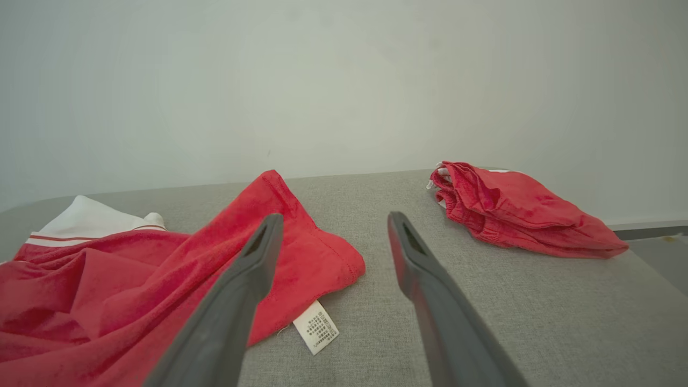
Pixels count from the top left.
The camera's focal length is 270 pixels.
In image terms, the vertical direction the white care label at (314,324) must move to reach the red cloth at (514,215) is up.
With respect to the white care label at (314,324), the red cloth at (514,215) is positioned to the right in the frame.
